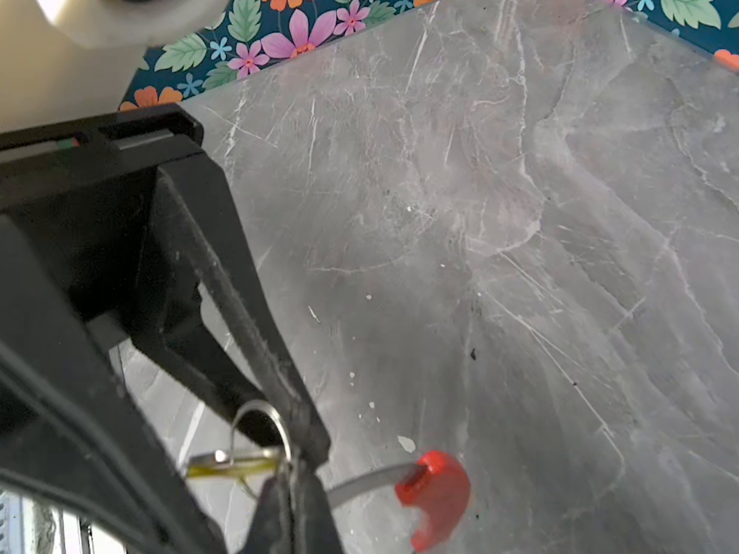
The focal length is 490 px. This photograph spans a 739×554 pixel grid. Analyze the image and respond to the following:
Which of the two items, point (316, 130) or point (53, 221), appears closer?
point (53, 221)

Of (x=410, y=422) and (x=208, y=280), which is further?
(x=410, y=422)

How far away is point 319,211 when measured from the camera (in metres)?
0.501

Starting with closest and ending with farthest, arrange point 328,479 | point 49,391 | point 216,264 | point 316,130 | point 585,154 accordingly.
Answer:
1. point 49,391
2. point 216,264
3. point 328,479
4. point 585,154
5. point 316,130

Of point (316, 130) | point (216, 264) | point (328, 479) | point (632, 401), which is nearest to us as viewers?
point (216, 264)

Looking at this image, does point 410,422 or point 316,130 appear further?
point 316,130

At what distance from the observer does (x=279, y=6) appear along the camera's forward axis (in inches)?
26.27

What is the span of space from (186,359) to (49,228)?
54mm

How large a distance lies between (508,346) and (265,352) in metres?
0.335

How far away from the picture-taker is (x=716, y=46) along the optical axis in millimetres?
630

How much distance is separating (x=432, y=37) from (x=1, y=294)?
2.197 ft

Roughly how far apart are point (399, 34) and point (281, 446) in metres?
0.654

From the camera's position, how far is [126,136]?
13.0 cm

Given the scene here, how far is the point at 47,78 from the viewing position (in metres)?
0.098

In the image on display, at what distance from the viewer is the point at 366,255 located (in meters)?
0.472

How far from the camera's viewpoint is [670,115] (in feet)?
1.834

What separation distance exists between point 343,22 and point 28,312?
75.8 cm

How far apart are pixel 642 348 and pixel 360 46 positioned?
1.544 feet

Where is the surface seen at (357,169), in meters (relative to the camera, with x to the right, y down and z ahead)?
(-0.015, -0.112, 0.531)

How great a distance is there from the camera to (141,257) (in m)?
0.136

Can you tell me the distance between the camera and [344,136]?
56.1 cm

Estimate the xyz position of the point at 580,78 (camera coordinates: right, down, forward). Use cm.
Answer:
(23.9, -22.0, 59.9)

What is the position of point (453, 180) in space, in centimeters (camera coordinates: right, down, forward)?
(8.3, -9.5, 51.9)
